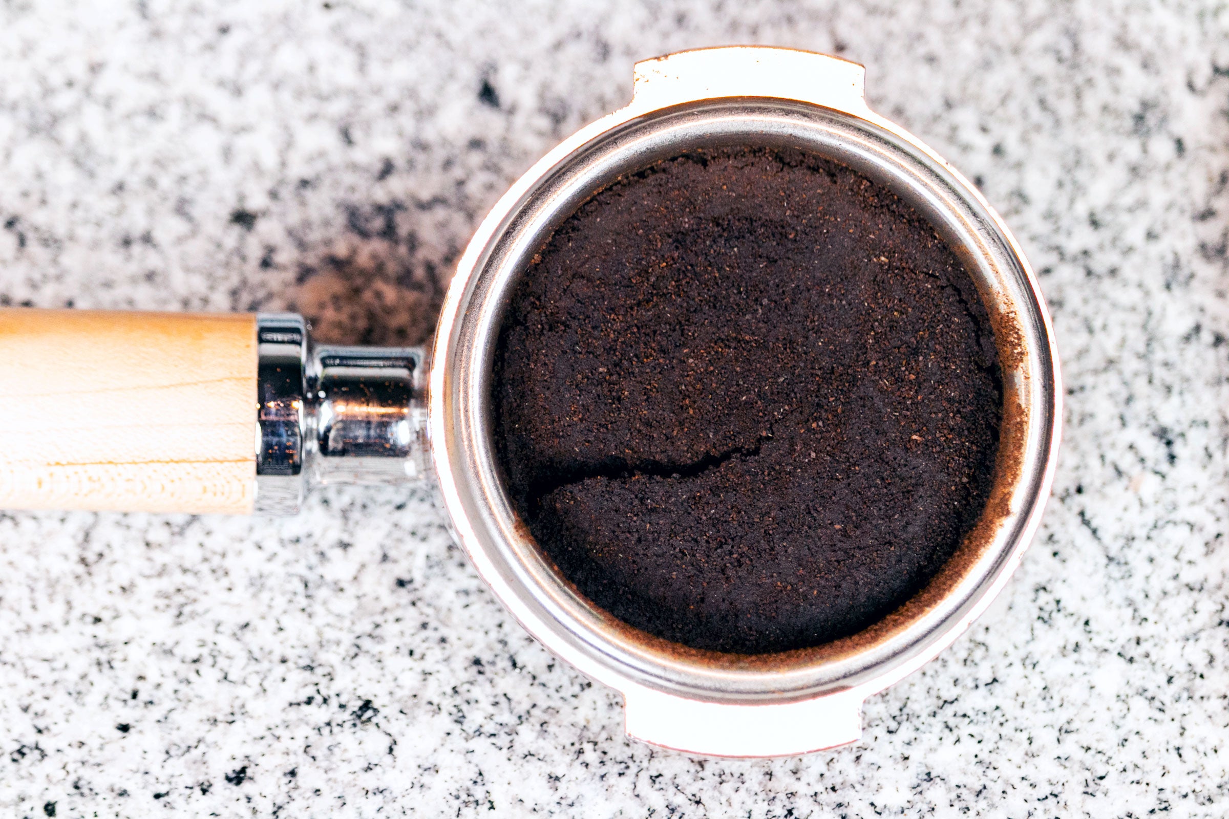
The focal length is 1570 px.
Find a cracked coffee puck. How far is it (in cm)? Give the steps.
Location: (747, 399)
Edges: (523, 278), (972, 524)
Span in pixels = sqrt((972 - 523)^2 + (524 - 278)^2) = 512 px
Actual span: about 5.7 cm
Distance from the camera = focal length * actual span / span in pixels = 1570 * 5.7 / 512 = 17.5 cm
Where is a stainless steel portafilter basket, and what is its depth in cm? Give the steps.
Location: (640, 657)
Edges: (739, 48), (739, 755)
Span in pixels = 755 - 48 = 707 px
Actual span: about 7.8 cm
Distance from the camera = focal length * actual span / span in pixels = 1570 * 7.8 / 707 = 17.3 cm
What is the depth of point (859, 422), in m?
0.173
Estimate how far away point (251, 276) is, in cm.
20.8
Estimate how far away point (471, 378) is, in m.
0.173
